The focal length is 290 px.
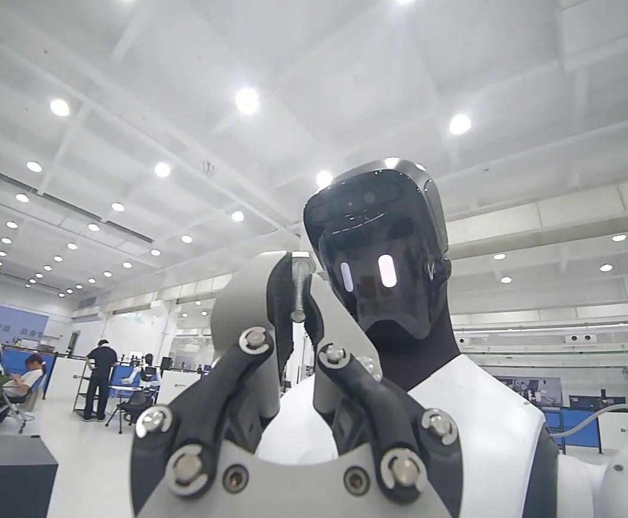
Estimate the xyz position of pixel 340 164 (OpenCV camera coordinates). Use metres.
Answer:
(0.313, -1.146, 3.571)

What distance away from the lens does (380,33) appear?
93.33 inches

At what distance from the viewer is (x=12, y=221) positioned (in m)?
4.55

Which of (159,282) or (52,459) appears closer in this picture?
(52,459)

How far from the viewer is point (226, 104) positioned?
286.1cm

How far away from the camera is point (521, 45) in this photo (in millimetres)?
2406

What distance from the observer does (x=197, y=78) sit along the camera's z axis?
262.5 cm

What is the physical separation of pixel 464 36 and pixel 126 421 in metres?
6.87

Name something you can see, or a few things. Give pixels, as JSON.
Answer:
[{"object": "threaded metal bolt", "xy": [297, 285]}]

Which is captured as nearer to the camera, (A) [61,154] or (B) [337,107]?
(B) [337,107]

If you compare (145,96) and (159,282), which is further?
(159,282)

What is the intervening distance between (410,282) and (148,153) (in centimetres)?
397.4

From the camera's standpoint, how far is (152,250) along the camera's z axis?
5.59 m

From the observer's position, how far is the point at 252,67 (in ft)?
8.43

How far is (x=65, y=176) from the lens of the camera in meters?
3.72

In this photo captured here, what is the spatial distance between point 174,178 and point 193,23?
198.6 centimetres

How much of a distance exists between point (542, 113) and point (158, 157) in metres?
4.21

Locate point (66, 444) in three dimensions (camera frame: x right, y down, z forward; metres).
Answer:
(-3.250, 2.413, 3.195)
